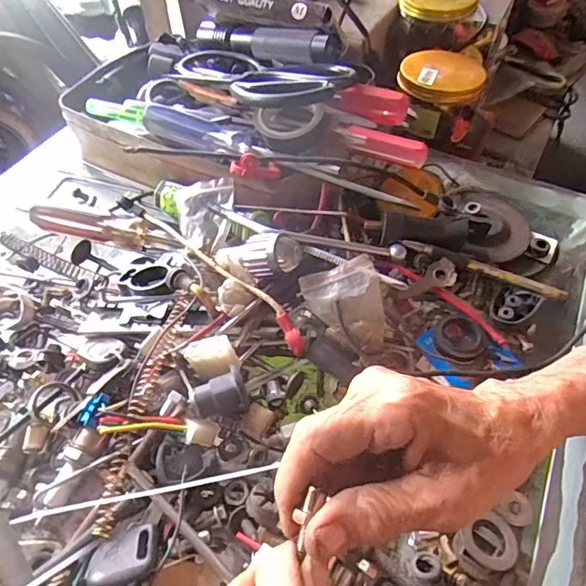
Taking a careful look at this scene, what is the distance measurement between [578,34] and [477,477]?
101.0 cm

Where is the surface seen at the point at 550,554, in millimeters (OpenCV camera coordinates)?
(148, 150, 285)

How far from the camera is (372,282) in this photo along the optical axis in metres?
0.338

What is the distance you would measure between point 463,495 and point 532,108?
72.4 centimetres

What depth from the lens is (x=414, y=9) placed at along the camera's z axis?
1.740 feet

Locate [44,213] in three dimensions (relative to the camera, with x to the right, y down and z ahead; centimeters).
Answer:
(-20.2, -6.4, 40.5)

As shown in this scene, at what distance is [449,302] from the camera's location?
1.231 feet

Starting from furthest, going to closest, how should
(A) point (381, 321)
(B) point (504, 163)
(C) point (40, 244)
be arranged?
(B) point (504, 163) → (C) point (40, 244) → (A) point (381, 321)

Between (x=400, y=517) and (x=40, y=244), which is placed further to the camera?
(x=40, y=244)

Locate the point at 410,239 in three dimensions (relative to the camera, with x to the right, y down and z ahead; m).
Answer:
(0.091, -0.041, 0.383)

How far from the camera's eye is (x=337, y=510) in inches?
7.73

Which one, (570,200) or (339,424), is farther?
(570,200)

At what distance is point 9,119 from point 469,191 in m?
2.066

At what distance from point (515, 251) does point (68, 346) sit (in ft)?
1.172

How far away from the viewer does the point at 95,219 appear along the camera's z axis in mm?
404

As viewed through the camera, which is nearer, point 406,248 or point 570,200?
point 406,248

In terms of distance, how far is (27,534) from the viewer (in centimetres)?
28.5

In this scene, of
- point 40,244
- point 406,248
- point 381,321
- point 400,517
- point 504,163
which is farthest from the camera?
point 504,163

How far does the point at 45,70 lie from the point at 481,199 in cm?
226.9

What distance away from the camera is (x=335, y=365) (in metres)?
0.329

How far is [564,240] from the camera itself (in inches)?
17.08

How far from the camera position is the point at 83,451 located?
29.5cm

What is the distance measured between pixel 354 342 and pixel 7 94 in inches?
95.36
